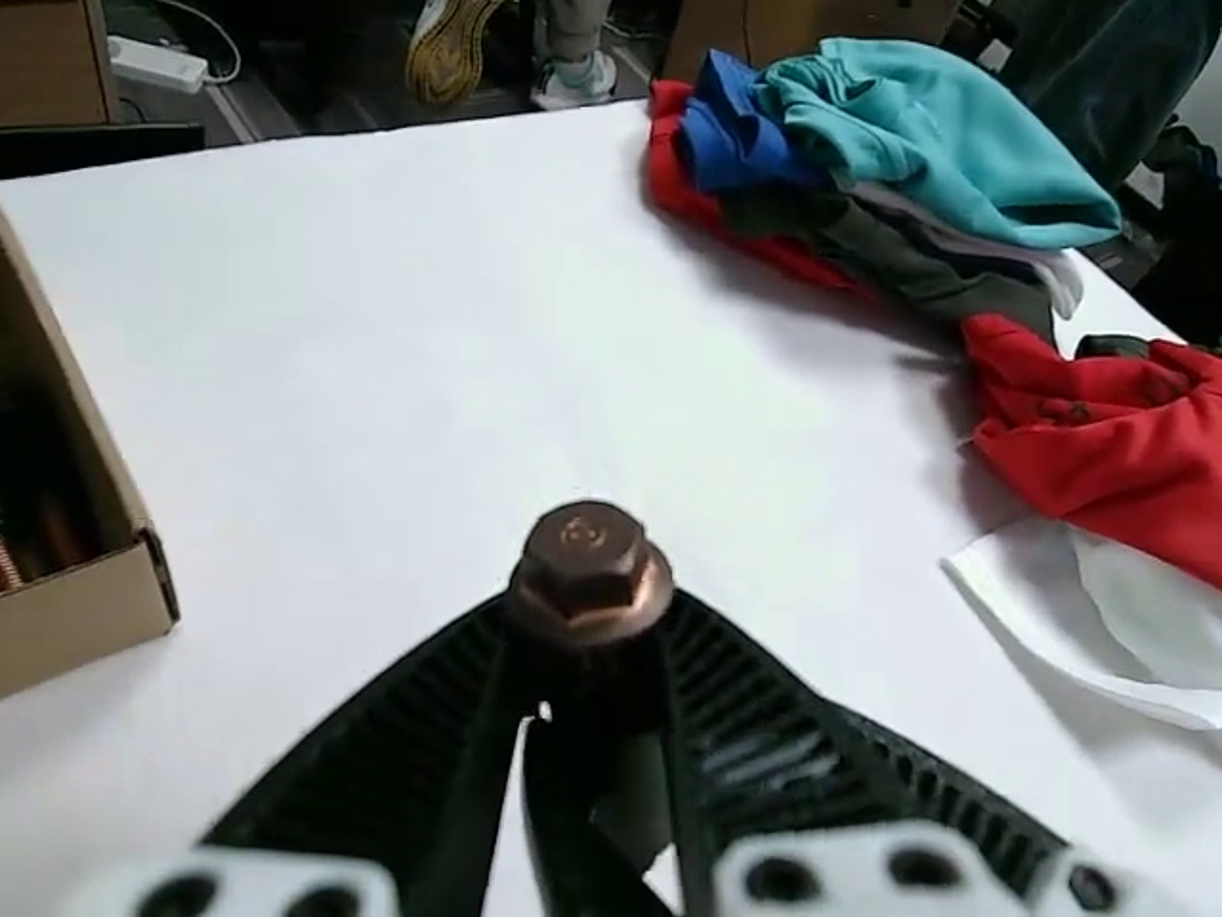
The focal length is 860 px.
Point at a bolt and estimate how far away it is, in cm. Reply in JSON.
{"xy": [587, 558], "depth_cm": 11.0}
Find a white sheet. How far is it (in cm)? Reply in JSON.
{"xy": [1117, 642], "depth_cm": 32.8}
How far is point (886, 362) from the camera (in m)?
0.385
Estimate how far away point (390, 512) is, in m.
0.274
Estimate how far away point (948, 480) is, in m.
0.354
